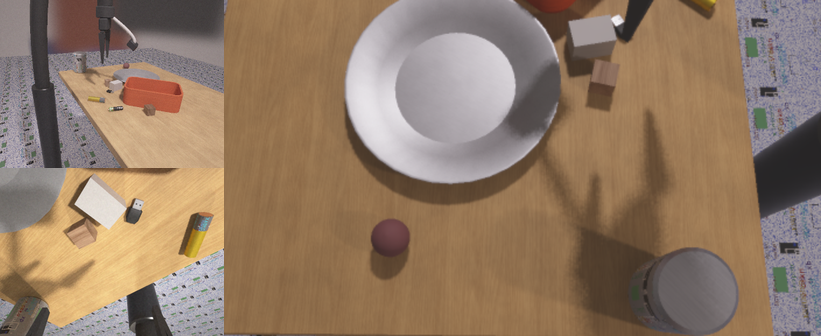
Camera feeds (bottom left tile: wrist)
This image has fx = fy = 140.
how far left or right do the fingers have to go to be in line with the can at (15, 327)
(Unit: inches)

left by 6.5

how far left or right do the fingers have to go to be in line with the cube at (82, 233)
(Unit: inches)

left by 1.1

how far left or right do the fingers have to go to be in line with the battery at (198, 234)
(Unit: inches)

right by 5.2

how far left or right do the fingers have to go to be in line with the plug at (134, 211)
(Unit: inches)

right by 1.7

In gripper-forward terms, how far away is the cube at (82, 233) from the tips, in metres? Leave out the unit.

0.103

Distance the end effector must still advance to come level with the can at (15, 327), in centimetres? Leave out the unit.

5.9

